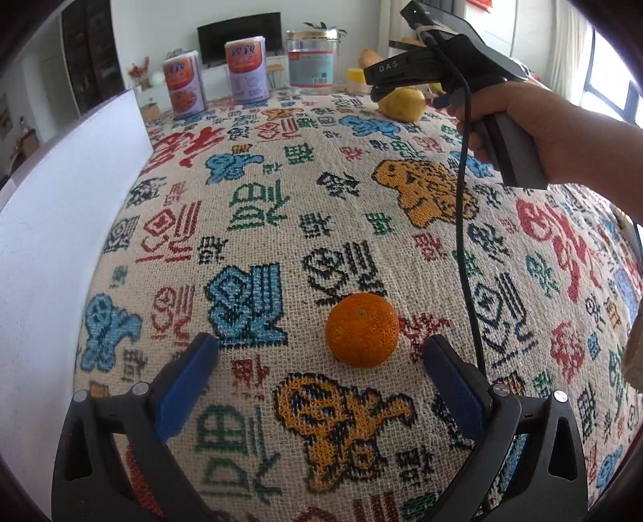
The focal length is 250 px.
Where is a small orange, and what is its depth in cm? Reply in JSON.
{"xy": [362, 325], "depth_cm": 9.3}
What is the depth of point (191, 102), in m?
0.305
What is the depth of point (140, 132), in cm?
20.6
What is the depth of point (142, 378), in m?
0.096
